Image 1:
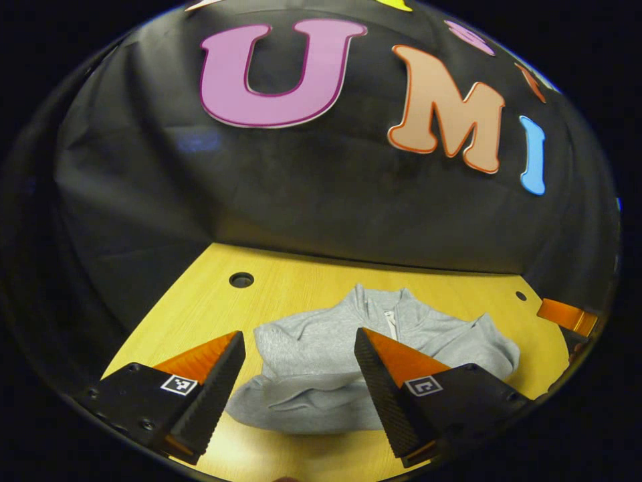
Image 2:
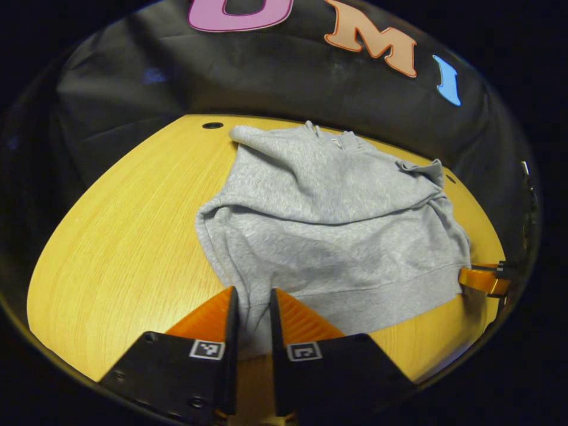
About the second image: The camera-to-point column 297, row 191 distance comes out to 21.0 cm.
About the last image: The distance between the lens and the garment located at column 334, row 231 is 19.8 cm.
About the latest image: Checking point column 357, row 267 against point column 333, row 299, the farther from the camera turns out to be point column 357, row 267.
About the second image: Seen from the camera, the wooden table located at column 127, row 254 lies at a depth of 13.6 cm.
